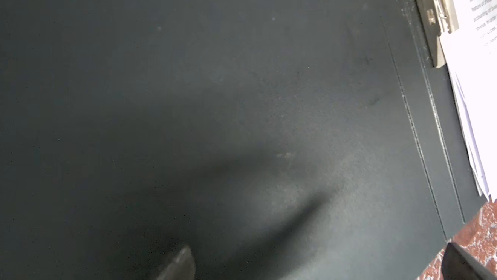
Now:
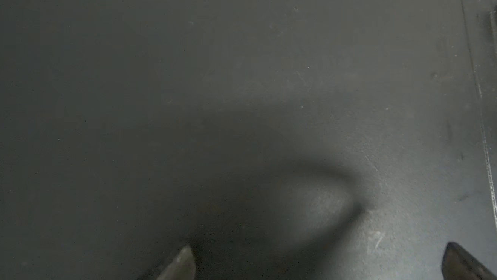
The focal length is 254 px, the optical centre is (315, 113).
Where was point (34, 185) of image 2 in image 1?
out of view
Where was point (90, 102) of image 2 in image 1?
out of view
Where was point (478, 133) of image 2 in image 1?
[380, 34]
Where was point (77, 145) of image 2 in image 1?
out of view
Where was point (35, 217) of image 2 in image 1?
out of view
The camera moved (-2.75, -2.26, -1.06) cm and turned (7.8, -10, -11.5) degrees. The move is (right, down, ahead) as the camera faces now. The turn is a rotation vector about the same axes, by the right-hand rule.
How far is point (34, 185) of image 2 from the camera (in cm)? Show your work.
In image 1: out of view, so can't triangulate
Depth: about 8.5 cm
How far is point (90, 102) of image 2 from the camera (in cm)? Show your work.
In image 1: out of view, so can't triangulate
Depth: about 9.0 cm
